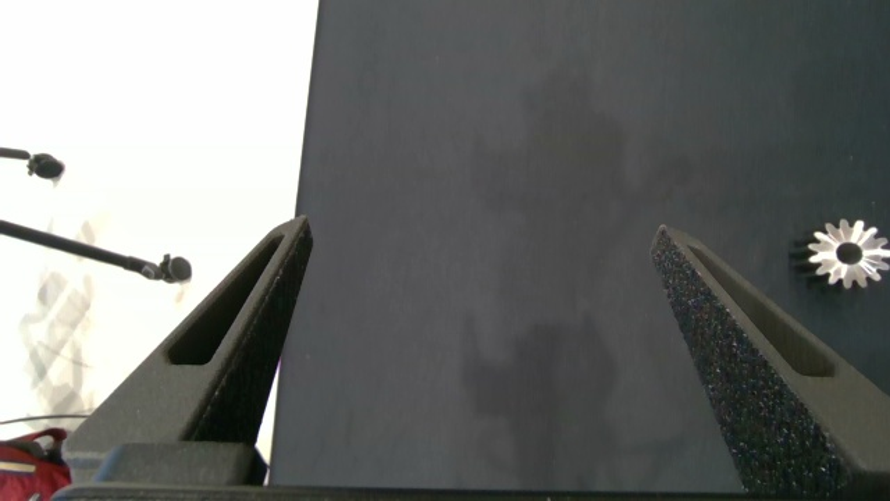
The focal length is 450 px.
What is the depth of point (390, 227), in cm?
44.9
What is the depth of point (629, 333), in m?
0.384
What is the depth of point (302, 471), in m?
0.433
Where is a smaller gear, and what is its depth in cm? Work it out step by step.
Location: (851, 252)
Edges: (846, 220), (852, 285)
Apparent size = √((852 - 846)² + (285 - 220)²) = 65 px
Actual size ≈ 4.8 cm
Distance = focal length · actual size / apparent size = 450 · 4.8 / 65 = 33.2 cm
